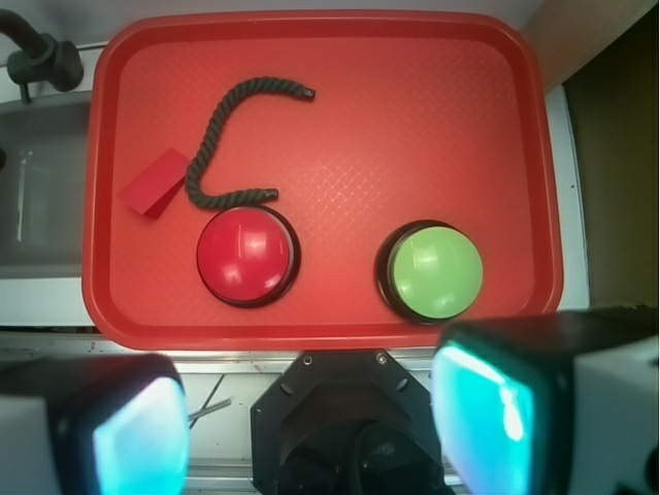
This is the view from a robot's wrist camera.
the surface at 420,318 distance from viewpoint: 10.5 in
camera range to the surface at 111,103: 11.7 in
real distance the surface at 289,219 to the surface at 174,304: 4.8 in
